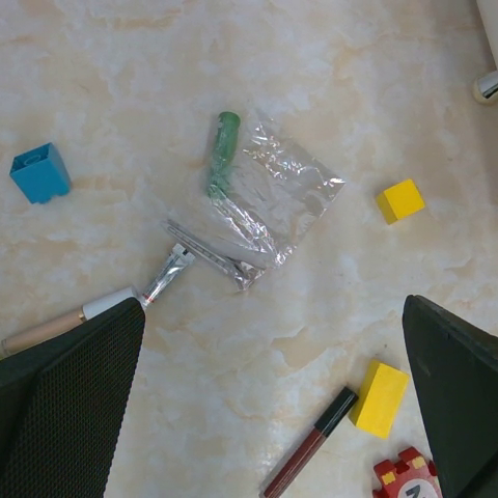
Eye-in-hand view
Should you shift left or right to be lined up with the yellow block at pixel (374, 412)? That's right.
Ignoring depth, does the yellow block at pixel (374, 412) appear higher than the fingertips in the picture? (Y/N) N.
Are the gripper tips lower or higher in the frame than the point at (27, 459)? In the frame, the gripper tips appear higher than the point at (27, 459).
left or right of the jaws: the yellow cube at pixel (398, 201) Going by the photo, right.
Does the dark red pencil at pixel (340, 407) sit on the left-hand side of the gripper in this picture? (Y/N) N
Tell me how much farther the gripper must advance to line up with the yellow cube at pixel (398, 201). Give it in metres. That'd be 0.168 metres.
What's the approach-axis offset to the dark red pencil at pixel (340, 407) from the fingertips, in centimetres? About 4.4 centimetres, forward only.
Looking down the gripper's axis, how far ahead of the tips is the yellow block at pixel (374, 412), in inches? Around 1.5 inches to go.
